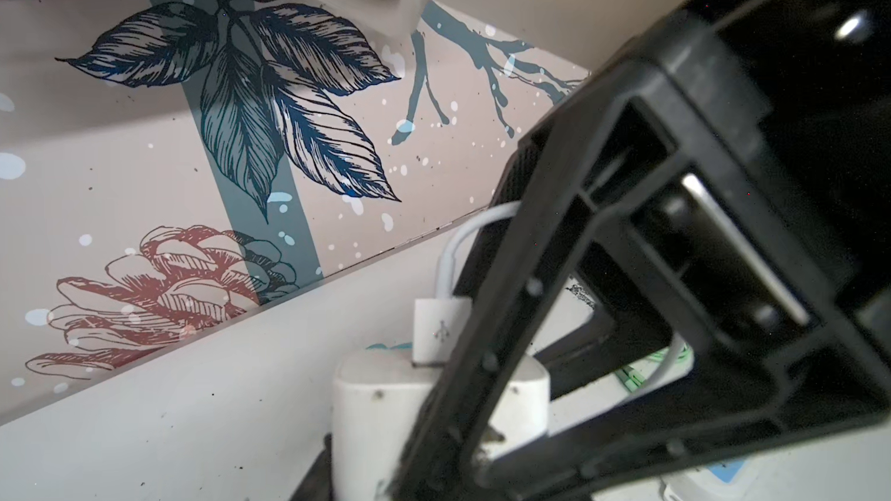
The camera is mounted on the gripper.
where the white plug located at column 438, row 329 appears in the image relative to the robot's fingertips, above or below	above
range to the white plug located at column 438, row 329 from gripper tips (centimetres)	3.3
